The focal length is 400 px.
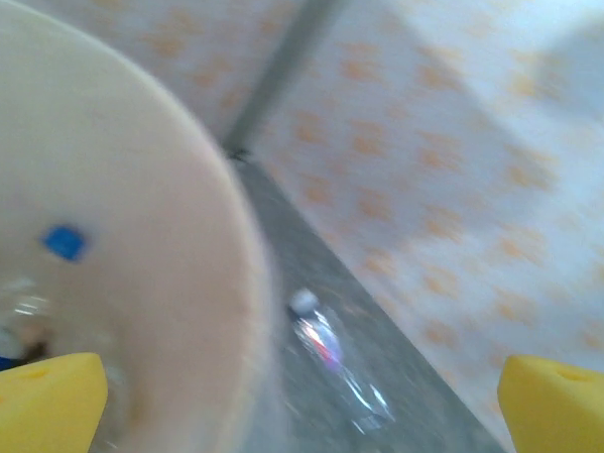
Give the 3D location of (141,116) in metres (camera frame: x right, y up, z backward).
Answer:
(-0.088, 0.060, -0.215)

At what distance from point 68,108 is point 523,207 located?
441mm

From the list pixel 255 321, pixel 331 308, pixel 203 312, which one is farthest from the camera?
pixel 331 308

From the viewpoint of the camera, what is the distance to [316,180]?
0.596 meters

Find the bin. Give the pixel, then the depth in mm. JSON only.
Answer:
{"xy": [161, 287], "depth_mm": 259}

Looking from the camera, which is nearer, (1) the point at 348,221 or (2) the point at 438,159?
(2) the point at 438,159

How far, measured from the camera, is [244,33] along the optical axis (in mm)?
419

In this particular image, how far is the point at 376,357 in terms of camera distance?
56.2cm

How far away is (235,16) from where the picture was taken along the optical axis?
1.252ft

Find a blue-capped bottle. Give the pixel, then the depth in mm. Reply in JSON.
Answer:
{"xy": [65, 241], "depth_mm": 303}

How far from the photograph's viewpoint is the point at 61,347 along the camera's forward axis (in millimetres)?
322

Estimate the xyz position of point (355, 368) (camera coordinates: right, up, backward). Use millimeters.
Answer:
(72, -192, -536)

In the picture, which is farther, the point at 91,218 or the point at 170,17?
the point at 170,17

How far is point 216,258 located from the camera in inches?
7.94

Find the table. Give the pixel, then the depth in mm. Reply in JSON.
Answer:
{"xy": [423, 412], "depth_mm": 559}

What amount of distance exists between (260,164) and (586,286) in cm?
45.3

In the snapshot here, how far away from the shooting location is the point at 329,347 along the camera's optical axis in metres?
0.471

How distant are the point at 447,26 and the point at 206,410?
0.412 metres

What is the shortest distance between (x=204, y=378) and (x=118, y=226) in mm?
155

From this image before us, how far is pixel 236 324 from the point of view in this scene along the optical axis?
0.566 ft
